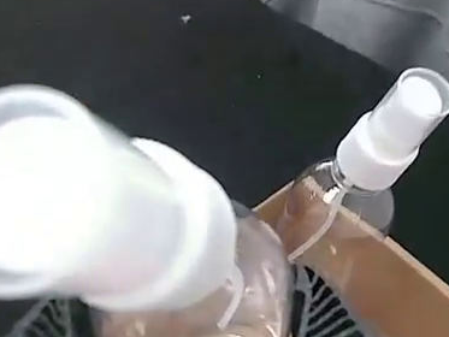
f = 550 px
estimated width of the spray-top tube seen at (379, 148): 1.9 centimetres.
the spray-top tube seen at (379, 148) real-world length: 4.8 centimetres.
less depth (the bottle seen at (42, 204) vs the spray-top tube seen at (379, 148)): The bottle.
